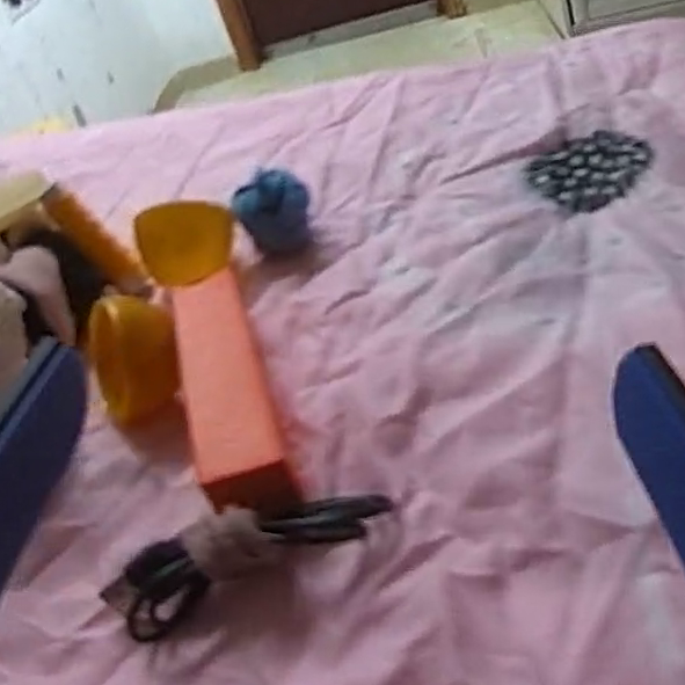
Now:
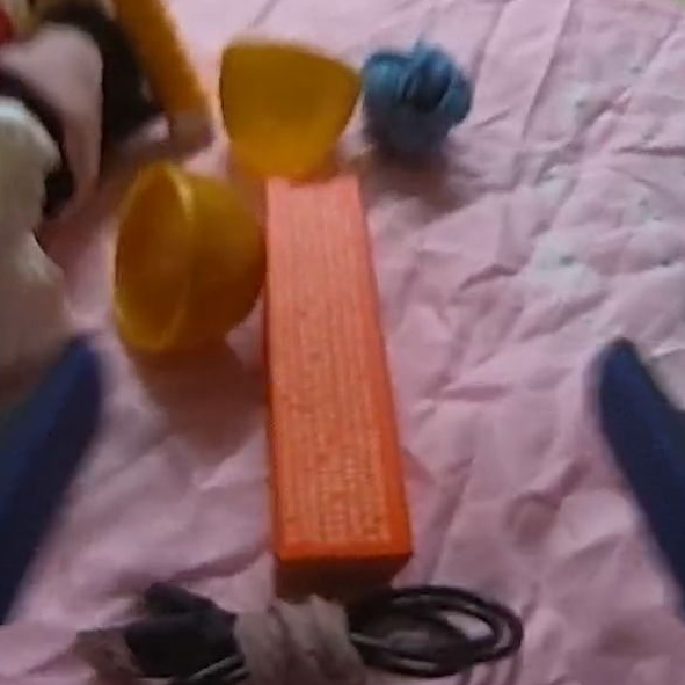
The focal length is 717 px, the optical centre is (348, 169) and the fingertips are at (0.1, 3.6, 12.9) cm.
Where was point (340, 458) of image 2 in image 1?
[231, 421]
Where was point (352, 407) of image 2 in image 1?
[239, 392]
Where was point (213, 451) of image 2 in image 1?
[179, 465]
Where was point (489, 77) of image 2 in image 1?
[339, 177]
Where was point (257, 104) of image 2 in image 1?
[165, 252]
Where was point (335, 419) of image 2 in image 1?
[228, 402]
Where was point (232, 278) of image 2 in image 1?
[157, 352]
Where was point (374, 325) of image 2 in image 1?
[253, 346]
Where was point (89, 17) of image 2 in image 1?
[43, 237]
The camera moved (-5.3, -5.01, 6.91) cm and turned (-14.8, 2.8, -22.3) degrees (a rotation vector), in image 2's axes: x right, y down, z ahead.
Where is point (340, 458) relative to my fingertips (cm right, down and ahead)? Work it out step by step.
In image 1: (231, 421)
Lens distortion: significant, but it mostly cancels in the depth
With the camera's turn undone = (231, 421) rotated by (14.8, -2.8, 22.3) degrees = (152, 166)
Shift in y = 166 − 458 = -292 px
Pixels from centre = 166 − 169 = -3 px
Depth = (focal length × move down − pixels from centre × move ahead) / shift = (717 × (-5.01) − (-3) × 6.91) / (-292) = (-3592.17 − (-20.73)) / (-292) = -3571.44 / (-292) = 12.2 cm
Right of the camera ≈ -0.1 cm
Down from the camera ≈ 5.2 cm
Offset = (right, down, depth) − fingertips = (-0.1, 5.2, 12.2) − (0.1, 3.6, 12.9) = (-0.2, 1.6, -0.7) cm
Would closing now pinch that exact spot? maybe
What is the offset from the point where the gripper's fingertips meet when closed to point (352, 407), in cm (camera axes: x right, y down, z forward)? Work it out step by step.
In image 1: (239, 392)
Lens distortion: small
With the camera's turn undone = (239, 392) rotated by (14.8, -2.8, 22.3) degrees = (168, 143)
Shift in y = 143 − 407 = -264 px
Pixels from centre = 143 − 169 = -26 px
Depth = (focal length × move down − pixels from centre × move ahead) / shift = (717 × (-5.01) − (-26) × 6.91) / (-264) = (-3592.17 − (-179.66)) / (-264) = -3412.51 / (-264) = 12.9 cm
Right of the camera ≈ 0.1 cm
Down from the camera ≈ 4.5 cm
Offset = (right, down, depth) − fingertips = (0.1, 4.5, 12.9) − (0.1, 3.6, 12.9) = (0.0, 0.9, 0.0) cm
Would closing now pinch that exact spot? yes
